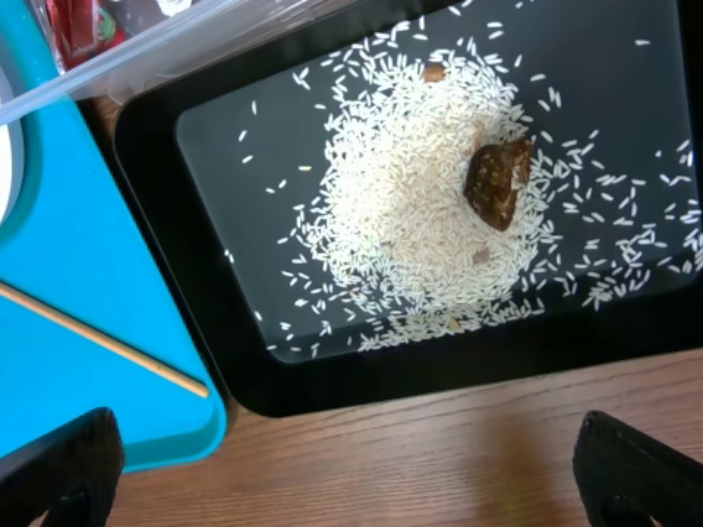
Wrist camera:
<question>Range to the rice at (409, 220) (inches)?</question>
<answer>10.0in from the camera.</answer>
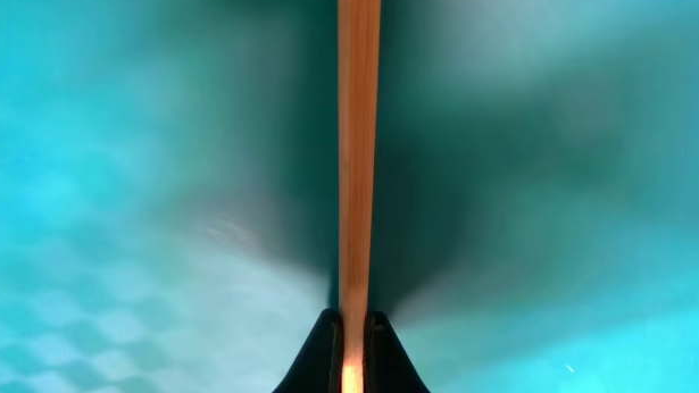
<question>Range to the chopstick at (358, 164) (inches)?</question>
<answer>3.0in from the camera.</answer>
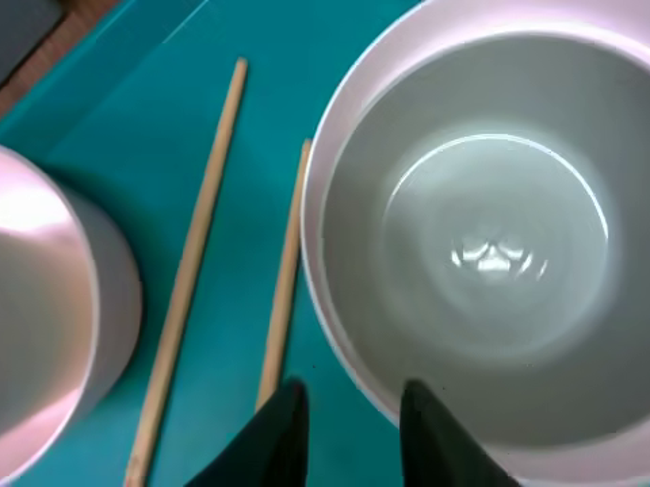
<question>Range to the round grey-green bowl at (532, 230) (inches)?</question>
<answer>6.5in from the camera.</answer>
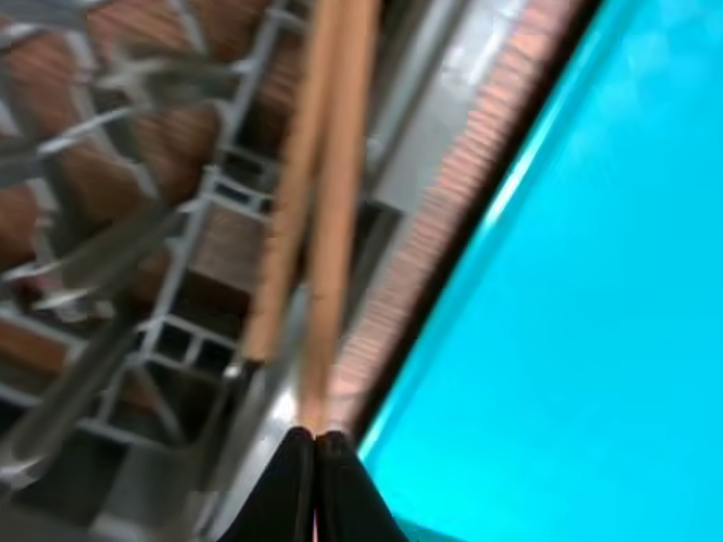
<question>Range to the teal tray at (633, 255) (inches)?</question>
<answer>8.5in from the camera.</answer>
